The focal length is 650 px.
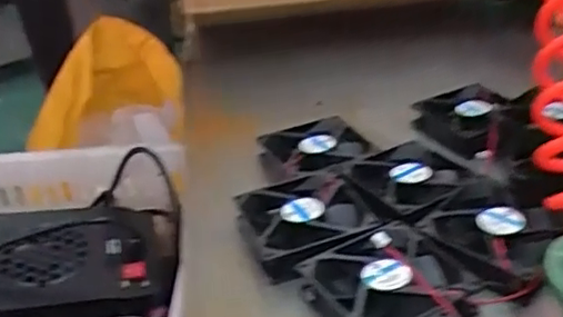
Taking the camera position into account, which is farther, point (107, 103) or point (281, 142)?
point (107, 103)

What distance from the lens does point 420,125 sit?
68.2cm

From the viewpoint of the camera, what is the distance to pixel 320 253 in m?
0.473

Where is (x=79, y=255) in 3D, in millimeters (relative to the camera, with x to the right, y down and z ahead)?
(-232, 111, 761)

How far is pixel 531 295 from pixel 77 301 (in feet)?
1.601

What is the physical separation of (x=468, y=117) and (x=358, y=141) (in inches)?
4.48

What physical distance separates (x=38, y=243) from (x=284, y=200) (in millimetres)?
385

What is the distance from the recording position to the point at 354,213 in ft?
1.712

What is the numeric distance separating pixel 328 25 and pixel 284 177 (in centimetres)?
40.2

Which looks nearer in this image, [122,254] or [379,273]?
[379,273]

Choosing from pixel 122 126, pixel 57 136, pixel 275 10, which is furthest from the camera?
pixel 122 126

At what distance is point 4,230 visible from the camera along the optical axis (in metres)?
0.812

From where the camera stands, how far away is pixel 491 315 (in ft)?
1.417

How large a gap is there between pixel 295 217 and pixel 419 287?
124 millimetres

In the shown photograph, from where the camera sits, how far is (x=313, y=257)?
470 mm

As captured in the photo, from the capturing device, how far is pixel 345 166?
0.571 meters

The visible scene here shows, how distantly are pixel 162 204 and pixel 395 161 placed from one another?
39.8cm

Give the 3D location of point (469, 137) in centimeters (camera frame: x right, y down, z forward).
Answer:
(17.8, -2.0, 60.6)

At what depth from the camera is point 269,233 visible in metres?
0.506

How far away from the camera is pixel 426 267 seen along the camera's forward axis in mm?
451

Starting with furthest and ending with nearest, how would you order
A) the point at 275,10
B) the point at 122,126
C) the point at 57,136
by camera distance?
the point at 122,126 > the point at 57,136 > the point at 275,10

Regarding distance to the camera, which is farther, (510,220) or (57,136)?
(57,136)

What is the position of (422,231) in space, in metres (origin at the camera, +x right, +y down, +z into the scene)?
(0.105, 0.055, 0.479)
